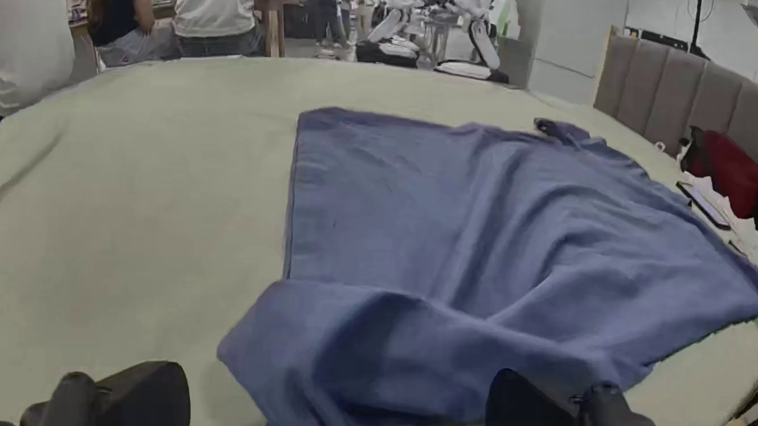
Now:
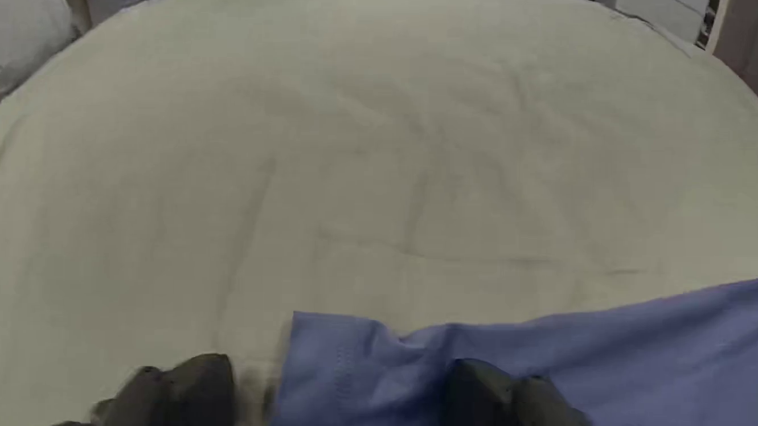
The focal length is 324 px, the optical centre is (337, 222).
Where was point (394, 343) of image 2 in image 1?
[318, 169]
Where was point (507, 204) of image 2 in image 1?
[365, 148]
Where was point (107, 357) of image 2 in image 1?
[197, 181]
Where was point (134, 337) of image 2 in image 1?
[212, 175]
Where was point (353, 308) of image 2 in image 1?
[303, 165]
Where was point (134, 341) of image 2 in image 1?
[212, 175]
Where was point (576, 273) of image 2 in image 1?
[393, 163]
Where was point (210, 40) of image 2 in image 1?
[214, 94]
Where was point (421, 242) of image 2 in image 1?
[328, 154]
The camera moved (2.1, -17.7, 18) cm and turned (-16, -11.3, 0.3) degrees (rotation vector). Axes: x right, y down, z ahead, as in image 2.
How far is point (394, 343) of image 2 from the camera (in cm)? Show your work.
Same point in image 1: (318, 169)
Lens distortion: small
Without the rotation = (318, 169) rotated by (16, 11.3, -0.3) degrees = (383, 68)
Parallax in y = 68 - 343 = -275 px
Pixels from centre = 68 - 222 = -154 px
Depth = (focal length * move down - pixels from centre * move ahead) / parallax = (324 * (-17.7) - (-154) * 18) / (-275) = (-5734.8 - (-2772)) / (-275) = -2962.8 / (-275) = 10.8 cm
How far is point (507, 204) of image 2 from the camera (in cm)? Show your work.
Same point in image 1: (365, 148)
Lens distortion: too large to triangulate
Estimated depth ~ 14.1 cm
